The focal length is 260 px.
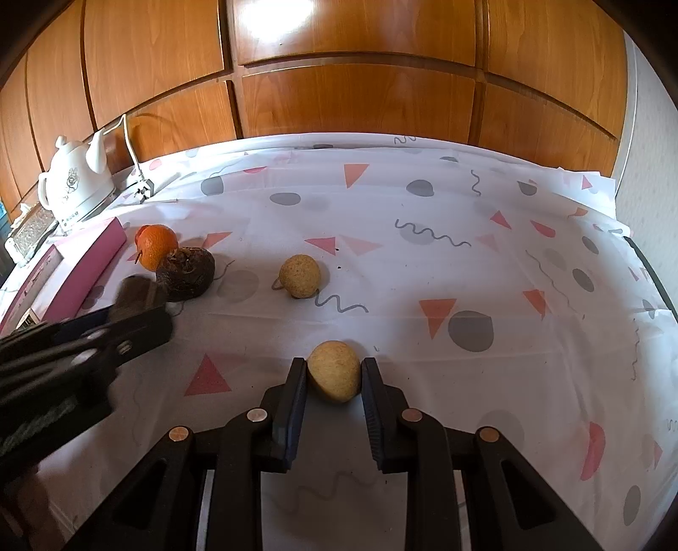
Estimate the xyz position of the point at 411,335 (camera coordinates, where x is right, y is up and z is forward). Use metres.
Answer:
(0.044, -0.022, 0.140)

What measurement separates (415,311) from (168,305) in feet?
0.553

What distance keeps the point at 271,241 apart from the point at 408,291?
115 millimetres

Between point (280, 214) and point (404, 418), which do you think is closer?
point (404, 418)

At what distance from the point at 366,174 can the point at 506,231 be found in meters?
0.155

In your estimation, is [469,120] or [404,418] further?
[469,120]

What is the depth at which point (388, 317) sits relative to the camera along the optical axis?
15.0cm

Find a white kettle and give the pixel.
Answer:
(79, 187)

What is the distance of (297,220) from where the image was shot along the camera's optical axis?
0.734 ft

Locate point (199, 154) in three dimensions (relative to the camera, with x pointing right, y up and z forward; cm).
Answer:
(-22.4, 23.7, 35.0)

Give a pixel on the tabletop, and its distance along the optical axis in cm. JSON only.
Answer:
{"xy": [445, 271], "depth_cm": 17.5}

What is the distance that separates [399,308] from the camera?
0.154 meters

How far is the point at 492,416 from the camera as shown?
103mm

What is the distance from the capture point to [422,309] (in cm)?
15.3

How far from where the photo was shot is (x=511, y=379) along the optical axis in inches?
4.51

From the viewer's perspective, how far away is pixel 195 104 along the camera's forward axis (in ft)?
1.041

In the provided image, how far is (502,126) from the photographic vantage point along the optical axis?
29.6cm

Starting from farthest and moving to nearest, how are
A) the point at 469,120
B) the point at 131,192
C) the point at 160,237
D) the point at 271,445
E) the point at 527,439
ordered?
the point at 131,192 > the point at 469,120 > the point at 160,237 > the point at 527,439 > the point at 271,445

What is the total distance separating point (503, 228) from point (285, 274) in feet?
0.701

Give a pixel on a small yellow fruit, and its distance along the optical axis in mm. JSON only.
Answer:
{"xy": [334, 370], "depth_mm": 110}
